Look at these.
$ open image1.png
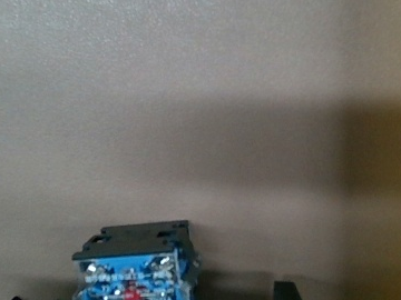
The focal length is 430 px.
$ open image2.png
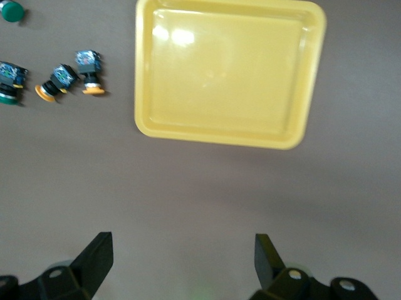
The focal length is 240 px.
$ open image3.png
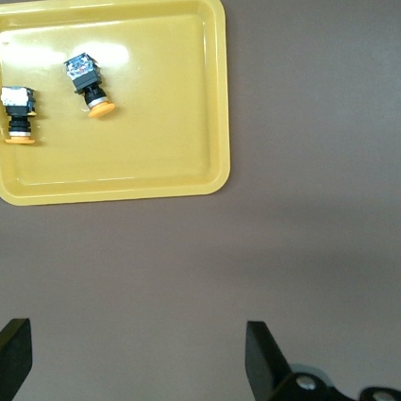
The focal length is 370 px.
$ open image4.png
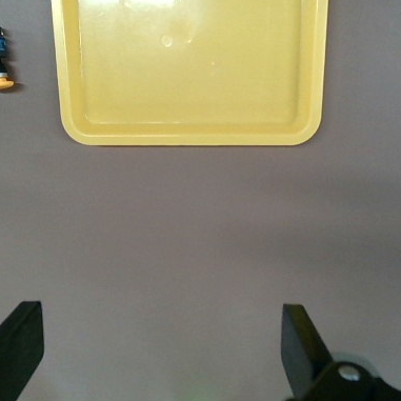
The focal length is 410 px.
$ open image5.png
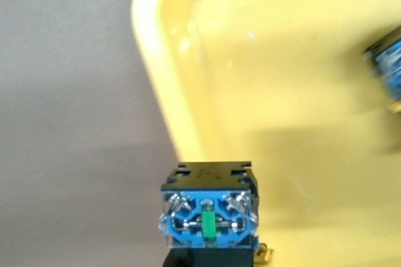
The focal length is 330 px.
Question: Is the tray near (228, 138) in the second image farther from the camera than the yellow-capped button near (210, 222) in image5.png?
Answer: Yes

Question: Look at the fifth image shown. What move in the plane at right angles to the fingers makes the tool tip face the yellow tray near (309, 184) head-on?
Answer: Right 59 mm / up 22 mm

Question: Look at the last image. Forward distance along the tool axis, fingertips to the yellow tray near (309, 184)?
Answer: 74 mm

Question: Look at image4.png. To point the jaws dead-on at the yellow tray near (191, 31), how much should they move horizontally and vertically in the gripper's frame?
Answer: Right 12 mm / up 189 mm

